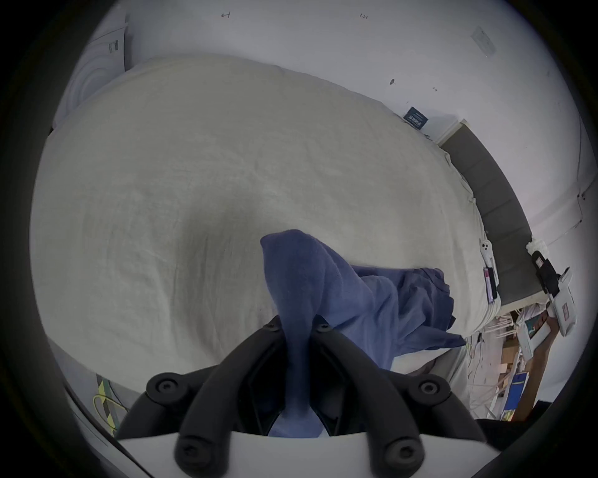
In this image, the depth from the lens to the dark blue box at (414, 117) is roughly 849 millimeters.
